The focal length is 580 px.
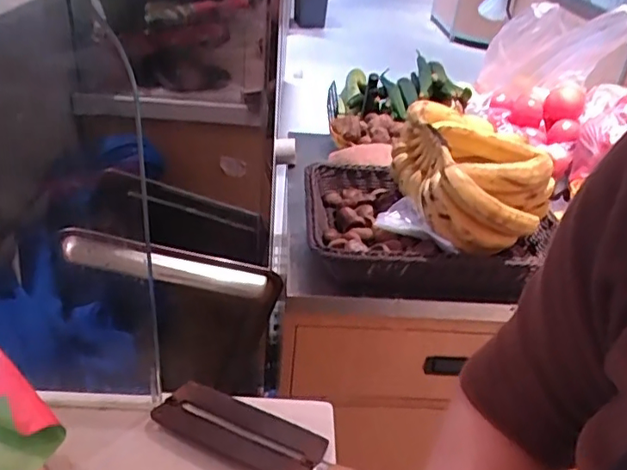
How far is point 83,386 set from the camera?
918 mm

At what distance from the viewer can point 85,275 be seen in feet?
3.051

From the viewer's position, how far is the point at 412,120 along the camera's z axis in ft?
2.955

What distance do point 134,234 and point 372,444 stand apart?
2.034 feet

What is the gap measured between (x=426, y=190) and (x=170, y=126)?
31.39 inches

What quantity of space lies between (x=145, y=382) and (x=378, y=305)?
450mm

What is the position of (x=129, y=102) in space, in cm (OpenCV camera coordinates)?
(-43.5, -31.5, 136.7)

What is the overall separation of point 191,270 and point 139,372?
195 millimetres

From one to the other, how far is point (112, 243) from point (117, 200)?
215mm

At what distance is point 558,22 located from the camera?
125.8 centimetres

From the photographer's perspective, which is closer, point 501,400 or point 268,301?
point 501,400

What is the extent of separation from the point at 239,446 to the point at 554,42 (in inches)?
44.78

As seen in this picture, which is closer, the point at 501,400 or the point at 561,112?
the point at 501,400

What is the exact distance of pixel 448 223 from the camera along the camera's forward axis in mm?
795

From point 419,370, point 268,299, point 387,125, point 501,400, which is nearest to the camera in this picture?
point 501,400

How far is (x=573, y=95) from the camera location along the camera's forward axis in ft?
3.871

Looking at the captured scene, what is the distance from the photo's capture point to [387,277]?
2.733ft

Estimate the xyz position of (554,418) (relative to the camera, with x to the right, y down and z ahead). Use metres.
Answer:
(0.139, 0.106, 0.333)

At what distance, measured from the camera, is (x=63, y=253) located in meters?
0.929

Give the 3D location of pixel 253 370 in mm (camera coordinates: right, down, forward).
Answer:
(-136, 308, 1311)

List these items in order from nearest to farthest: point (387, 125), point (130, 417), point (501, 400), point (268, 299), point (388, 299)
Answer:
1. point (501, 400)
2. point (130, 417)
3. point (388, 299)
4. point (268, 299)
5. point (387, 125)

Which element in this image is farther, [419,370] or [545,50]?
[545,50]

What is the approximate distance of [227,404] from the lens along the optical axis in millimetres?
628
